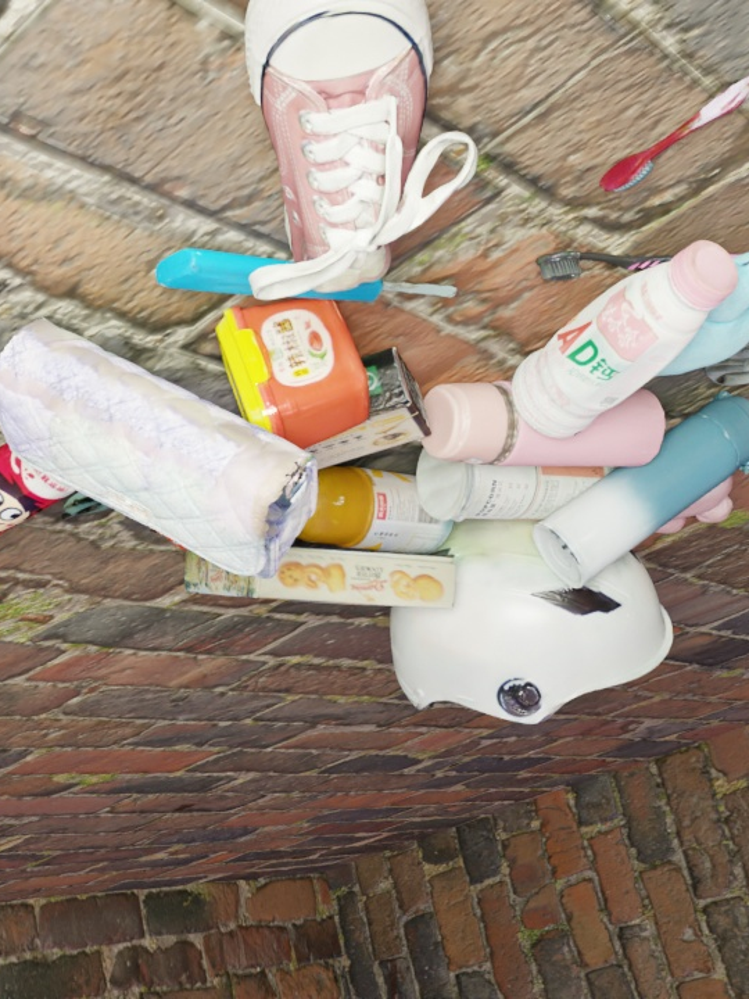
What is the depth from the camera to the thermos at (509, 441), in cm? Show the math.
Opposite edges: (426, 419), (665, 431)
Real size parallel to the image plane ≈ 18.8 cm
Apparent size = √((665 − 426)² + (431 − 419)²) = 239 px
Focal length ≈ 1270 px
Depth = focal length × real size / apparent size = 1270 × 18.8 / 239 = 99.9 cm
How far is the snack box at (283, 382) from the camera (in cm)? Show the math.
Opposite edges: (227, 374), (366, 374)
Real size parallel to the image plane ≈ 8.9 cm
Apparent size = 366 − 227 = 139 px
Depth = focal length × real size / apparent size = 1270 × 8.9 / 139 = 81.3 cm
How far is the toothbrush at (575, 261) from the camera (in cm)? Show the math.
Opposite edges: (536, 260), (670, 260)
Real size parallel to the image plane ≈ 9.0 cm
Apparent size = 670 − 536 = 134 px
Depth = focal length × real size / apparent size = 1270 × 9.0 / 134 = 85.3 cm
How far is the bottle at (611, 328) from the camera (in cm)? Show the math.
Opposite edges: (518, 417), (733, 256)
Real size parallel to the image plane ≈ 18.3 cm
Apparent size = √((733 − 518)² + (417 − 256)²) = 269 px
Depth = focal length × real size / apparent size = 1270 × 18.3 / 269 = 86.4 cm
